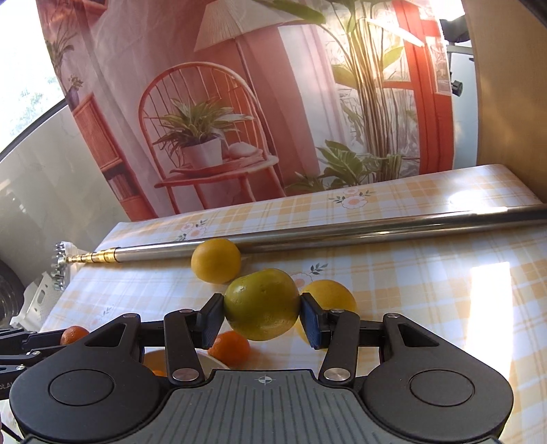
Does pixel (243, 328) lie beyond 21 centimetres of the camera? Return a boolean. False
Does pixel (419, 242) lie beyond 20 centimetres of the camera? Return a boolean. True
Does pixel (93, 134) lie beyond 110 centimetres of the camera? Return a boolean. False
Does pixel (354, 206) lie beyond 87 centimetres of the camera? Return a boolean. False
